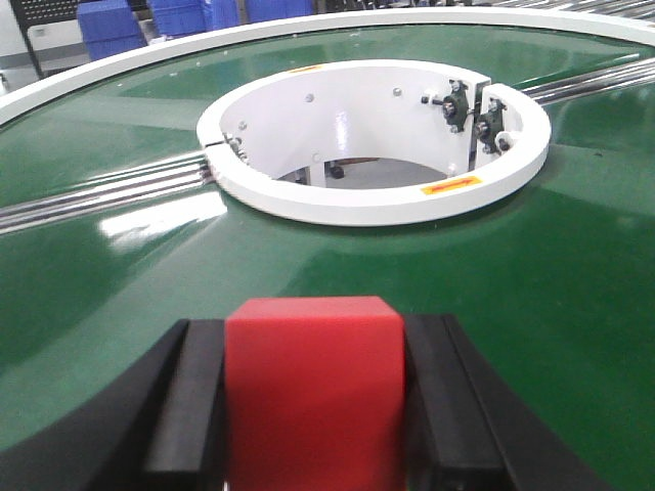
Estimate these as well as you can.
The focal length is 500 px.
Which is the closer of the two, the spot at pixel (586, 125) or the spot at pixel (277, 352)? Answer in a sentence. Measured from the camera, the closer of the spot at pixel (586, 125) and the spot at pixel (277, 352) is the spot at pixel (277, 352).
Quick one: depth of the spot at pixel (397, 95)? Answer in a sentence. From the lens, the spot at pixel (397, 95) is about 114.3 cm away.
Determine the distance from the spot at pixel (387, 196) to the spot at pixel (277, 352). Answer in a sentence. Going straight from the spot at pixel (387, 196) to the spot at pixel (277, 352) covers 56.2 cm.
